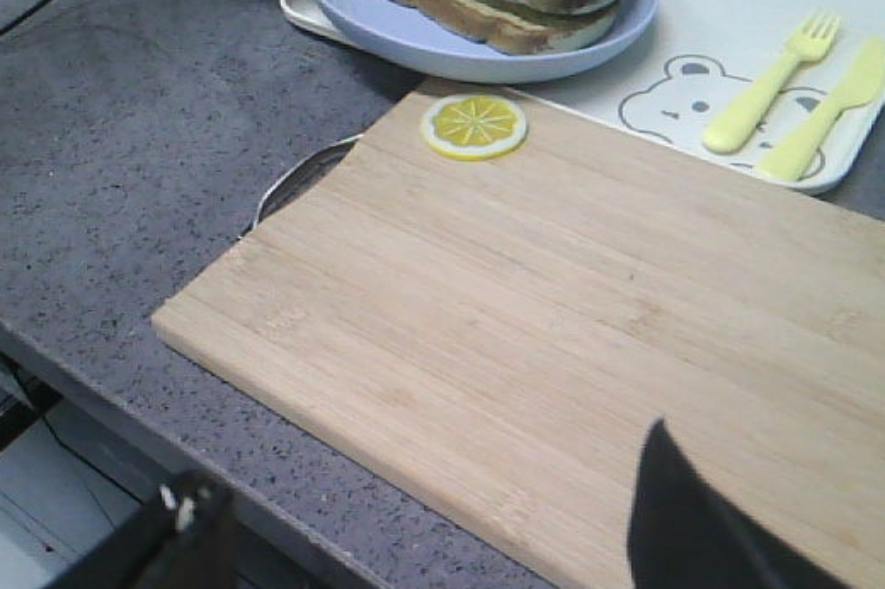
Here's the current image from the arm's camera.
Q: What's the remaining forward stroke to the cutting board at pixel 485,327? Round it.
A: 24 cm.
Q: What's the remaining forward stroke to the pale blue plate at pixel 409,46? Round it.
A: 39 cm.
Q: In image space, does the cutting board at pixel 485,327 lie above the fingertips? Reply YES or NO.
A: YES.
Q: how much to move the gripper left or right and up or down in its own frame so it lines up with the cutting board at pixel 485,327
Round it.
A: The gripper should go 3 cm right and 7 cm down.
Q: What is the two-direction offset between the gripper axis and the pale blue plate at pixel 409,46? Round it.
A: You'd move 1 cm left and 4 cm up.
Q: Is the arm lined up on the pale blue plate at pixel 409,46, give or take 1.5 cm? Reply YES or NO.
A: NO.
